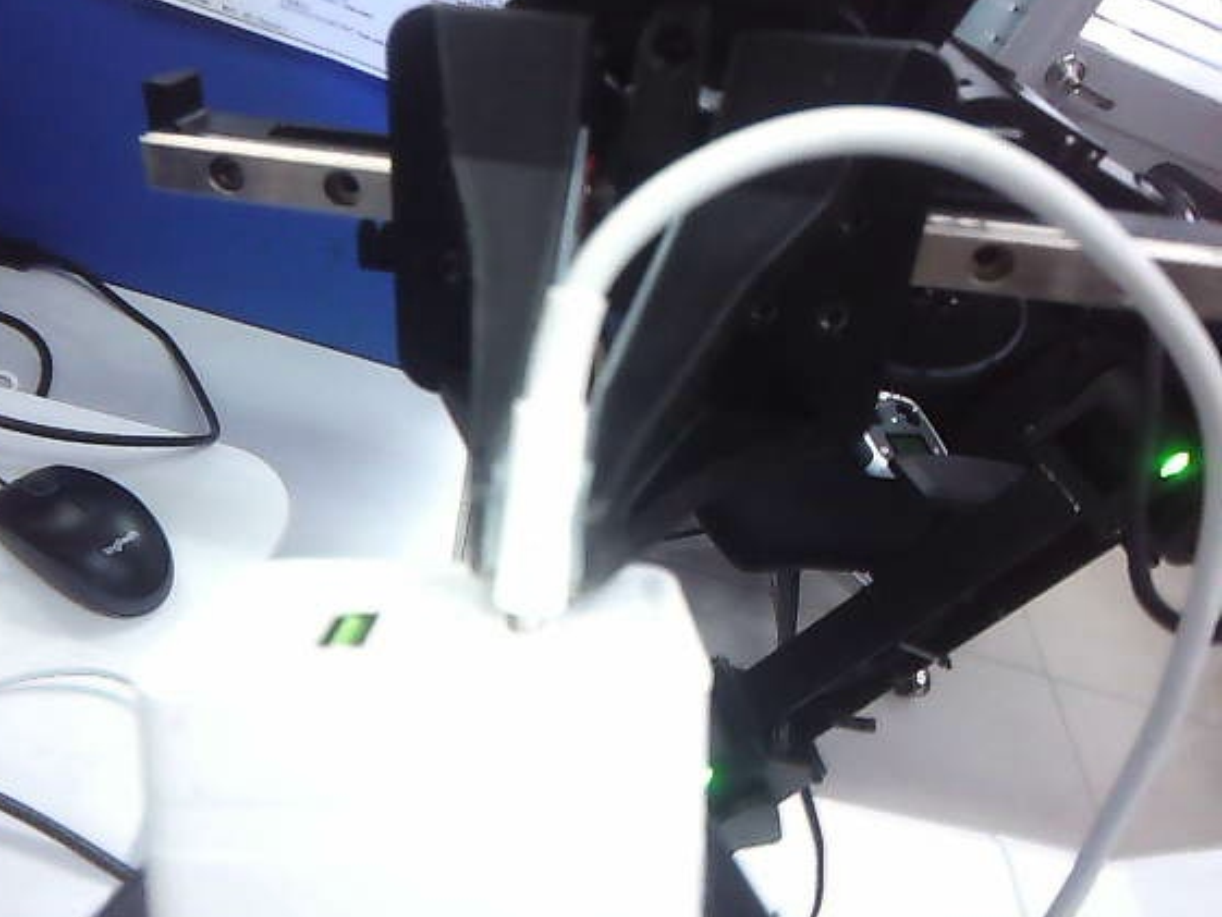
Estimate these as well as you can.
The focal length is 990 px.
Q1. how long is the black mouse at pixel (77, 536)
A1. 10.3 centimeters

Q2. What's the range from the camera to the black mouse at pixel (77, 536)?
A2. 51.7 centimeters

